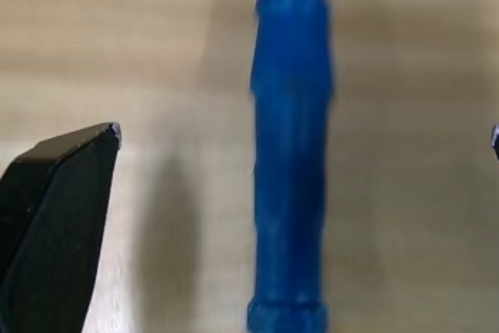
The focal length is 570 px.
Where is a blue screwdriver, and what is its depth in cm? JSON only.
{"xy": [293, 63], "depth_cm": 12.8}
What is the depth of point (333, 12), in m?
0.15
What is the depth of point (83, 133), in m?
0.10
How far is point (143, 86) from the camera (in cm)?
14.5
